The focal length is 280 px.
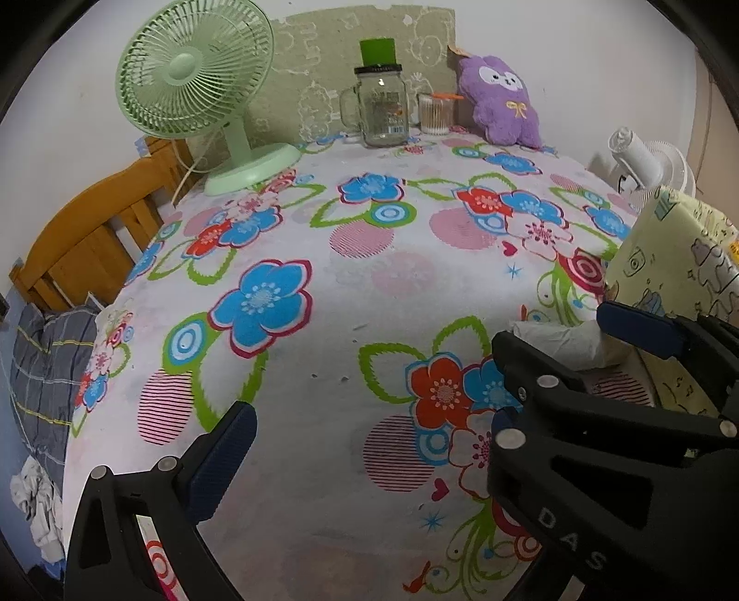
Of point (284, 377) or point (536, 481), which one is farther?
point (284, 377)

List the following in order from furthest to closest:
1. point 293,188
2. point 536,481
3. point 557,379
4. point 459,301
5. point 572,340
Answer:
point 293,188 → point 459,301 → point 572,340 → point 557,379 → point 536,481

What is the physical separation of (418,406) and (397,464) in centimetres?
3.1

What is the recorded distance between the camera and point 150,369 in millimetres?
165

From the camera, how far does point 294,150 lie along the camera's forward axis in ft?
1.28

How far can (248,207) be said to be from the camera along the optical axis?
0.977ft

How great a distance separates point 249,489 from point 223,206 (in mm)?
340

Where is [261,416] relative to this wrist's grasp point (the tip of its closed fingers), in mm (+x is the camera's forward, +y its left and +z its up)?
(9, 59, -16)

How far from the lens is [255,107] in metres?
0.39

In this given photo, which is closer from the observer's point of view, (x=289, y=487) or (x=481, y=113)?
(x=289, y=487)

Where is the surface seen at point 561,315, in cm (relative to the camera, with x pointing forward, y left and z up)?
(15.8, -12.5, 0.5)

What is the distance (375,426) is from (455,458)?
0.136ft

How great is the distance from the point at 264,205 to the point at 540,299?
0.30m

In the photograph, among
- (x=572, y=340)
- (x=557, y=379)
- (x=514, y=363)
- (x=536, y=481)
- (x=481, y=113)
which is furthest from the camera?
(x=481, y=113)

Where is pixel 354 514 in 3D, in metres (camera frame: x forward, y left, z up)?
(0.106, 0.008, -0.085)

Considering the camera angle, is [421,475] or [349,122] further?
[349,122]

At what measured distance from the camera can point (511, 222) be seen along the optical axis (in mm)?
225

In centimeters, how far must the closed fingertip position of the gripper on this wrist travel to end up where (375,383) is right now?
1.6

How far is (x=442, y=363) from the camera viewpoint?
0.15 m

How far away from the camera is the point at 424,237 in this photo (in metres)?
0.22

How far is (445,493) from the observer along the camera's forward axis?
0.353 feet

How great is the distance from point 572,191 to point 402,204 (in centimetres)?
23.4

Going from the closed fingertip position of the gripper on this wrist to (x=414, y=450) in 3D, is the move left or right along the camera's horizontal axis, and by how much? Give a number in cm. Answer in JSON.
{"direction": "right", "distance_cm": 1.9}

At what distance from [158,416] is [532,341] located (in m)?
0.23

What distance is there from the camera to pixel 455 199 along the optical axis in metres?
0.26

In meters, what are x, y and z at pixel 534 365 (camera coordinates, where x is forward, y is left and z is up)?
(0.085, -0.055, -0.015)

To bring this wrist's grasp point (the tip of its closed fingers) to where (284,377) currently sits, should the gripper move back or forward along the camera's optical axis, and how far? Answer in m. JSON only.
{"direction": "forward", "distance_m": 0.023}
